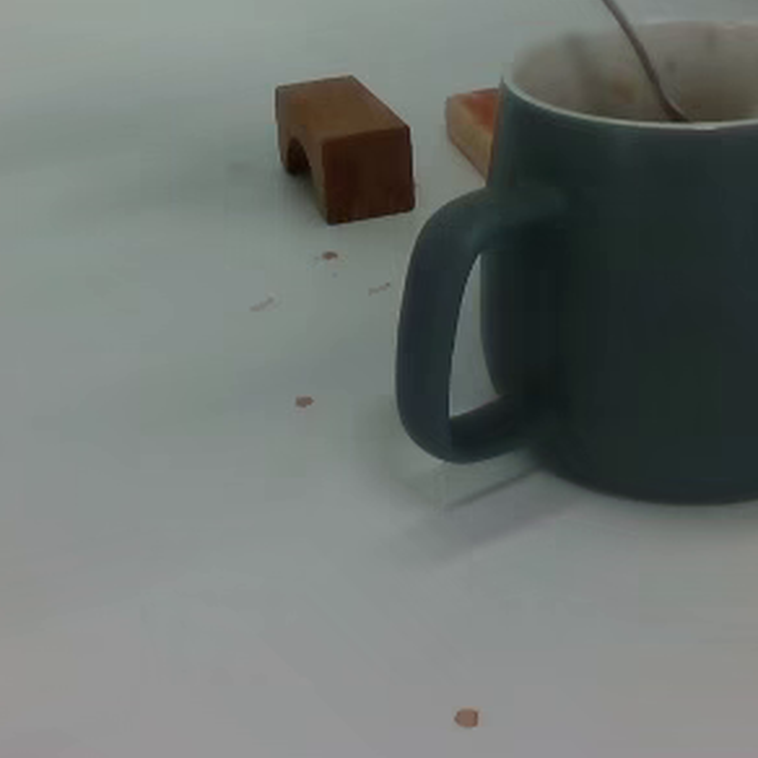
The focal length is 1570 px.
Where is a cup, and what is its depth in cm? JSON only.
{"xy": [689, 281], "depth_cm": 32.2}
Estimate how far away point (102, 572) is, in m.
0.336
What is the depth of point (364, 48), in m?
0.690
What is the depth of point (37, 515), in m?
0.358
